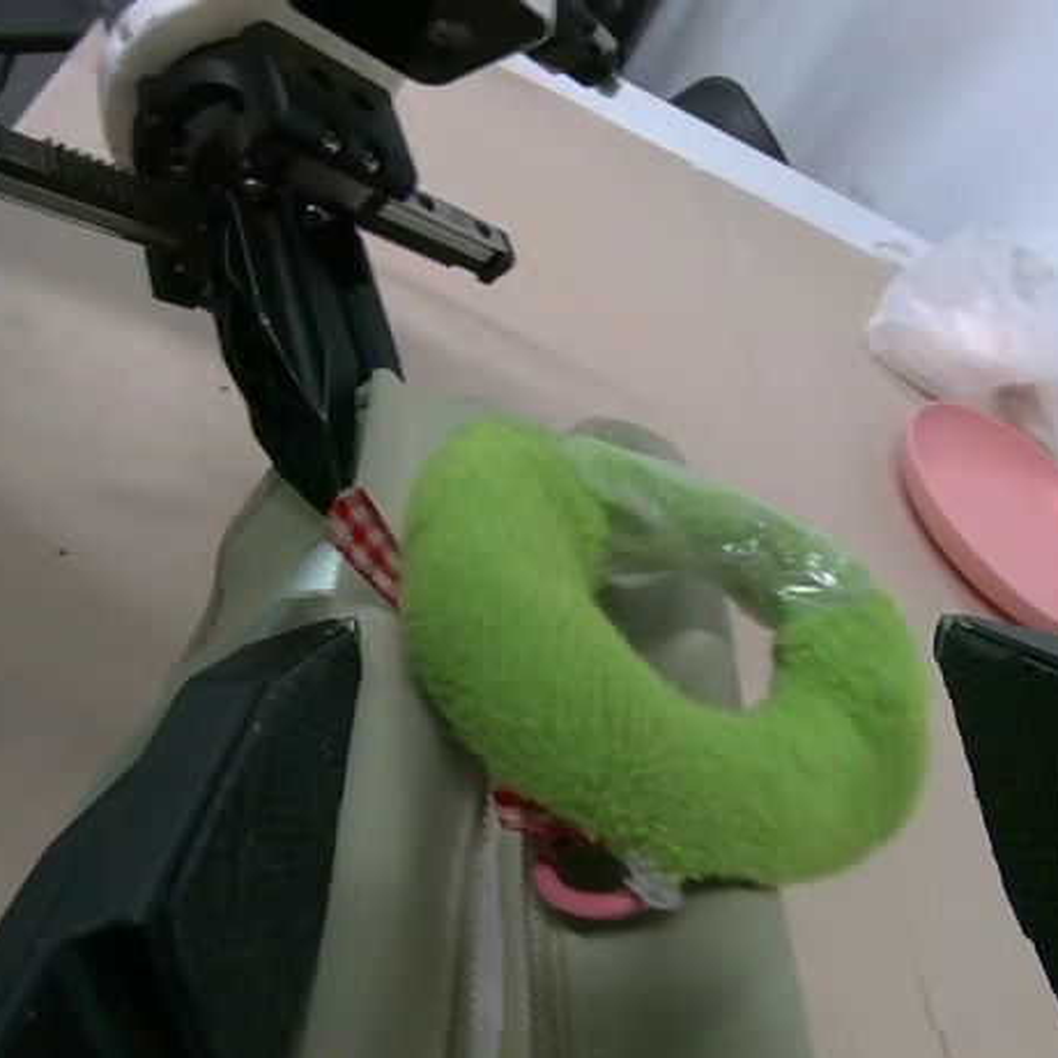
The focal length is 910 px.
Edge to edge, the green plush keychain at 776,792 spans 0.071 meters.
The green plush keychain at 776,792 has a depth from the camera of 0.107 meters.
